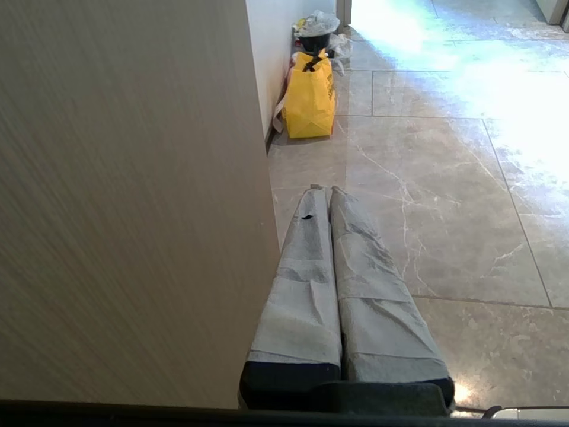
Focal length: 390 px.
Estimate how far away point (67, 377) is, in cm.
15.4
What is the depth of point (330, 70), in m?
1.40
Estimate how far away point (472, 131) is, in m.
1.40
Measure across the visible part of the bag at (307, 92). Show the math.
Real size ≈ 30.1 cm
Edges: (304, 53), (312, 136)
Size in the image = sqrt((312 - 304)^2 + (136 - 53)^2) = 83 px
